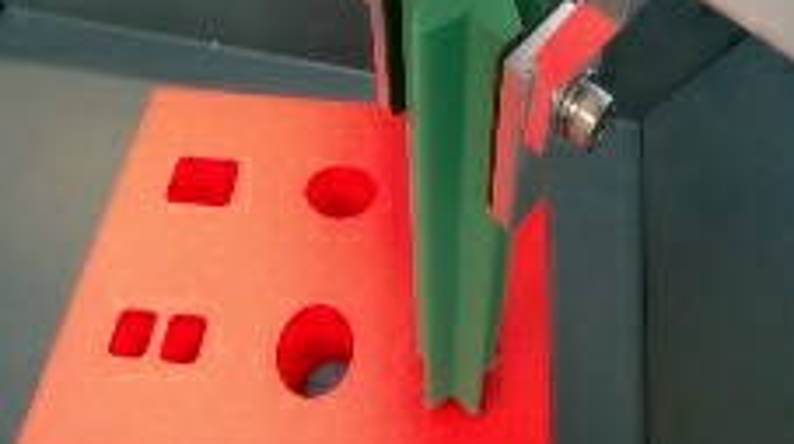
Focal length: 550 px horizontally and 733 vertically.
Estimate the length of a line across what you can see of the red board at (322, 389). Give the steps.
Real span ≈ 22.7 cm
Opposite edges: (40, 389), (547, 389)
Apparent span = 547 - 40 = 507 px
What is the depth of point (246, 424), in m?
0.236
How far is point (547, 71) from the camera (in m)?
0.103
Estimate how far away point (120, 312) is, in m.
0.258
